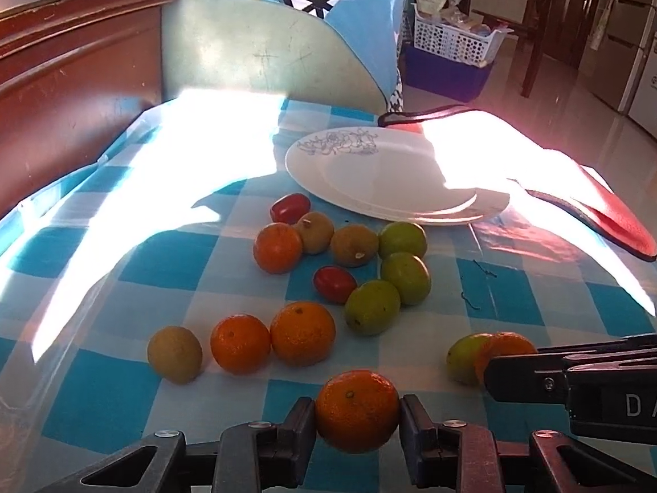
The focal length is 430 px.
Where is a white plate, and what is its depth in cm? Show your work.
Position in the image: (380, 173)
Endpoints: (286, 153), (509, 198)
Apparent size = √((509 − 286)² + (198 − 153)²) = 227 px
Physical size ≈ 20.1 cm
Distance = focal length × physical size / apparent size = 430 × 20.1 / 227 = 38.1 cm
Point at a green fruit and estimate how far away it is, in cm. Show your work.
Position in the image: (371, 309)
Endpoints: (348, 327), (396, 288)
Apparent size = √((396 − 348)² + (327 − 288)²) = 62 px
Physical size ≈ 3.4 cm
Distance = focal length × physical size / apparent size = 430 × 3.4 / 62 = 23.6 cm
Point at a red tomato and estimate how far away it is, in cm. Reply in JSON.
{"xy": [336, 284], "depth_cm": 24.4}
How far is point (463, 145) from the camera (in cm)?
44.8
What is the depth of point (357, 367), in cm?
22.0
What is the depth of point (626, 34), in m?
2.25
